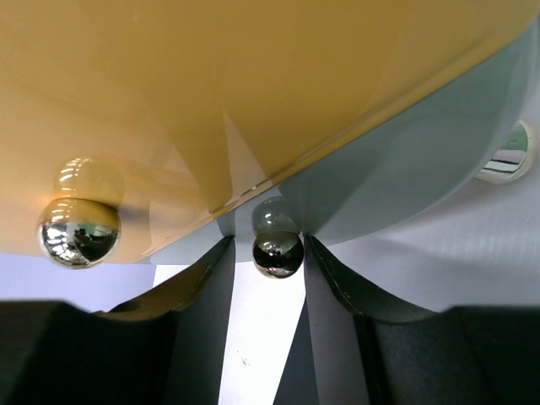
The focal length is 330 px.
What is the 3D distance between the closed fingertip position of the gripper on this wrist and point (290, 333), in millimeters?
93

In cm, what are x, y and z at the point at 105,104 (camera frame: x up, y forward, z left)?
(1.8, 5.7, 2.9)

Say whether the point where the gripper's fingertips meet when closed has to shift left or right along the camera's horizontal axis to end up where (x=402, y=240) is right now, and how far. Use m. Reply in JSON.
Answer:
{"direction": "right", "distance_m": 0.066}

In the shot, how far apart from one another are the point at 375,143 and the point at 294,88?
26mm

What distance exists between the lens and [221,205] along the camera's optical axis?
10.3 centimetres

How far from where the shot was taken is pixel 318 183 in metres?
0.090

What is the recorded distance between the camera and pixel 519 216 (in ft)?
0.409

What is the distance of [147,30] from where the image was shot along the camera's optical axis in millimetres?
44

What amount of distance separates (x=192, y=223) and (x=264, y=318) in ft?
0.480

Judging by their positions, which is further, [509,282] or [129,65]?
[509,282]

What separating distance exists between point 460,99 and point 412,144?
0.015m

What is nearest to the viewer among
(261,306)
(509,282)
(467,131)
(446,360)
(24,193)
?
(446,360)

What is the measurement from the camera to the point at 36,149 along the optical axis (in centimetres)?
6.9

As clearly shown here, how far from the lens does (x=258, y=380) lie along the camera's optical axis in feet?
0.766

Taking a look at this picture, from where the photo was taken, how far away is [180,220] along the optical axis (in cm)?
11.7

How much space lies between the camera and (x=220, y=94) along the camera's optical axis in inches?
2.20

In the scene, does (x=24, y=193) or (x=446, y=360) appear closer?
(x=446, y=360)

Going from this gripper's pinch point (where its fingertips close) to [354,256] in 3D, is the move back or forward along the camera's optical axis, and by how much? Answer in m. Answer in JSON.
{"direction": "forward", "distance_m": 0.036}

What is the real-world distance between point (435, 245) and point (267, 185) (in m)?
0.099

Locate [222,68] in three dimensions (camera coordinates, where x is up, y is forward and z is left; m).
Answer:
(0.021, 0.051, 0.008)

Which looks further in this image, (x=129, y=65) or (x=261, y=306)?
(x=261, y=306)

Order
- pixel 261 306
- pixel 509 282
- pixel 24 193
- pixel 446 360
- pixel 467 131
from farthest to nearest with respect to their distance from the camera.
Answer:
pixel 261 306 > pixel 509 282 > pixel 24 193 > pixel 467 131 > pixel 446 360

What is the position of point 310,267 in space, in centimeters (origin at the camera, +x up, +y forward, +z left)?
(-2.4, 13.0, -1.5)

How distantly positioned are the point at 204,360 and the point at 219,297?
0.080ft

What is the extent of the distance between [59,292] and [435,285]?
0.487 metres

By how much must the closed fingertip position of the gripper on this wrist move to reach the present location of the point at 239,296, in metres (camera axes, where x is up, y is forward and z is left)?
(-0.058, 0.127, 0.025)

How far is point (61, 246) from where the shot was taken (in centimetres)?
9.1
